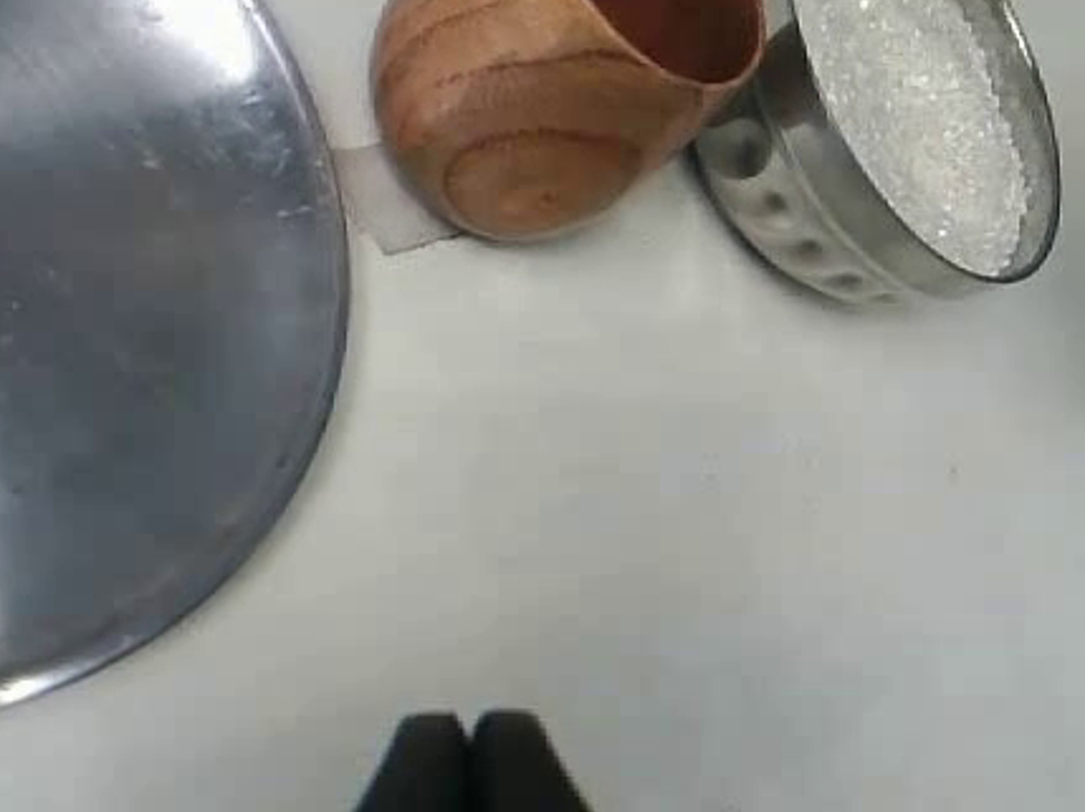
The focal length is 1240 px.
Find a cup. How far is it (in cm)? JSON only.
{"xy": [550, 59], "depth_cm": 26.2}
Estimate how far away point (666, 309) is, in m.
0.368
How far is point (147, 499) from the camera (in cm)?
24.2
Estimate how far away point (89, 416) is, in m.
0.241
